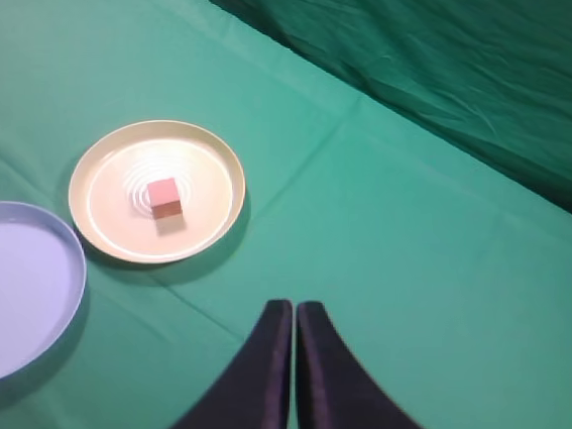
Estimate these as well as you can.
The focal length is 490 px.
Prompt: Which would the camera see as farther away: the cube at <165, 197> or point <71, 38>? Answer in JSON.
Response: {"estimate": "point <71, 38>"}

Prompt: Could you work out the distance between the cube at <165, 197> and point <235, 273> (centimeters)? Answer in JSON.
Response: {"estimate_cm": 11.0}

Prompt: How far from the camera would you say point <83, 87> is (centimeters)? Answer in JSON.
Response: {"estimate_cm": 65.0}

Prompt: Depth estimate for point <45, 315>, please. Give it in centimeters. Answer in JSON.
Response: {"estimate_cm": 49.0}

Prompt: I want to know how far point <97, 403> is from the camera. Give it in centimeters. Answer in JSON.
Response: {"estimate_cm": 46.2}

Prompt: How far is point <235, 273> from where the picture was taken (centimeters)? Answer in JSON.
Response: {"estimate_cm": 53.5}

